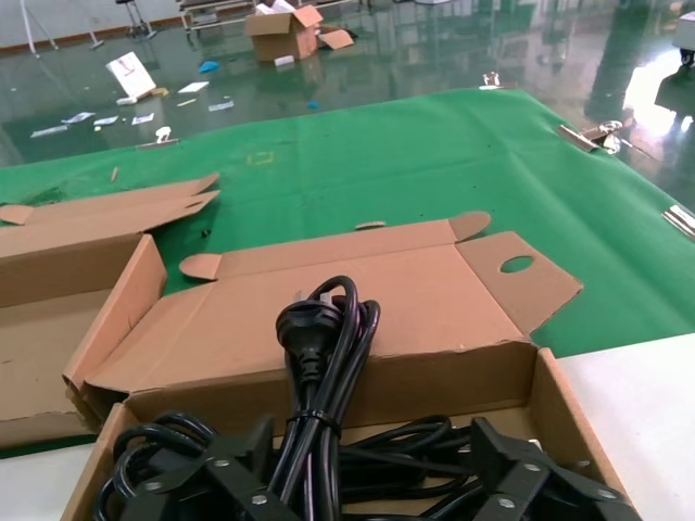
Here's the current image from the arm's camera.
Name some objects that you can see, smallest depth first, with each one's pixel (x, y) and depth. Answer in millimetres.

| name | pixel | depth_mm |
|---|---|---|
| open cardboard box | [460, 309] | 282 |
| open cardboard box | [75, 276] | 421 |
| metal binder clip | [597, 137] | 541 |
| open cardboard box | [274, 36] | 3926 |
| blue plastic scrap | [209, 66] | 4358 |

